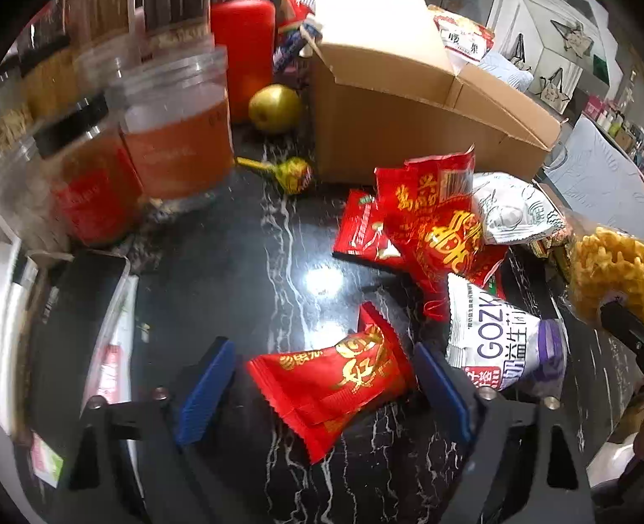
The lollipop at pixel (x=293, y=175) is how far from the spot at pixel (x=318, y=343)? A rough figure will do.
Roughly 12 cm.
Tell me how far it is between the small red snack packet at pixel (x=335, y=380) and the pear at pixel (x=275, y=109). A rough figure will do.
Best guess: 23 cm.
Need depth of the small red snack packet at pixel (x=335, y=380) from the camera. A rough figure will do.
Somewhere near 9 cm.
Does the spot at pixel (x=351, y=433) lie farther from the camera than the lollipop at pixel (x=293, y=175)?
no
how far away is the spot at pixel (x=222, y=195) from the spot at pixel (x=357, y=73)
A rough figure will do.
Around 29 cm.
